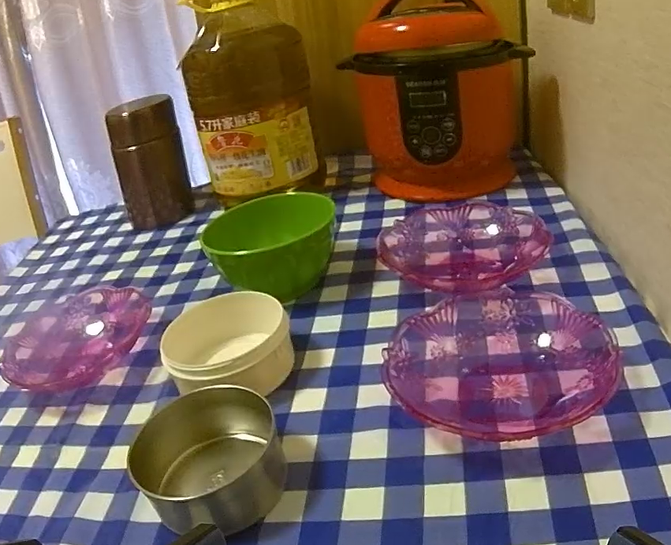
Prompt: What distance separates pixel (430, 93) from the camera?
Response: about 698 mm

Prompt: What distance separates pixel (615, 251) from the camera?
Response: about 607 mm

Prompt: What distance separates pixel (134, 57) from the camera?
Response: about 1715 mm

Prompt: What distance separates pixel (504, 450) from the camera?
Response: about 391 mm

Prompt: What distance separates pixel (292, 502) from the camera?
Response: about 385 mm

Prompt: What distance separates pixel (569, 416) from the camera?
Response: about 401 mm

